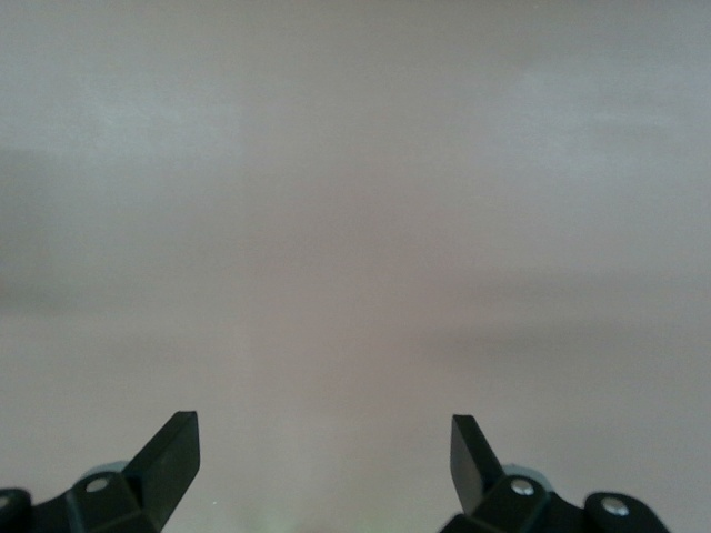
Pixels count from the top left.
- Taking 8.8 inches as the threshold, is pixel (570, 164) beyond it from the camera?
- yes
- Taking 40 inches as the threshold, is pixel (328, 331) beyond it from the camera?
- no
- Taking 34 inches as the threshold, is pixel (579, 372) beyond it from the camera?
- no
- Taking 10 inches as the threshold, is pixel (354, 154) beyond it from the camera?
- yes
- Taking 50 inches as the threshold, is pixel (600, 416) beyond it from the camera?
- no
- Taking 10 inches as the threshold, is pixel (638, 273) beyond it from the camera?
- yes
